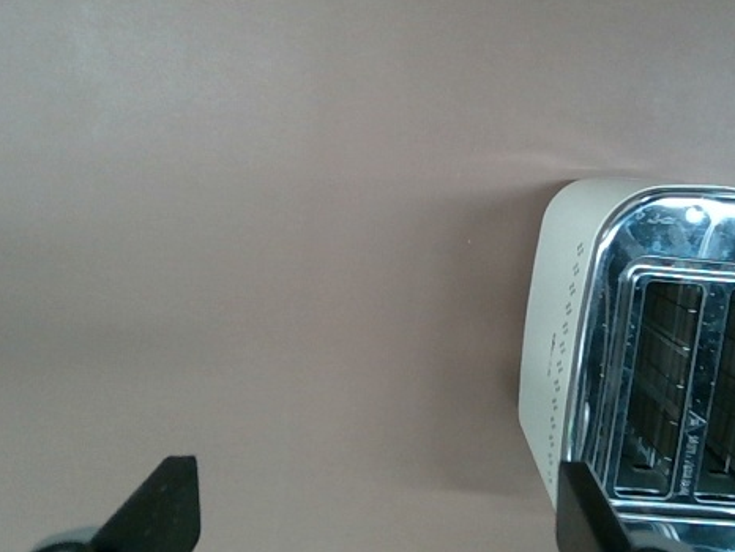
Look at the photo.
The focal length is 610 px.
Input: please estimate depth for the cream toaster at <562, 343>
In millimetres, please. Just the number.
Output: 397
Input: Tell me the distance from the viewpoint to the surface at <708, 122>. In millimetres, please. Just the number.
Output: 497
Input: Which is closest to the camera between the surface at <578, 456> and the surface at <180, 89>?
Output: surface at <578, 456>
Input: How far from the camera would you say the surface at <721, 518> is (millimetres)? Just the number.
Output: 373
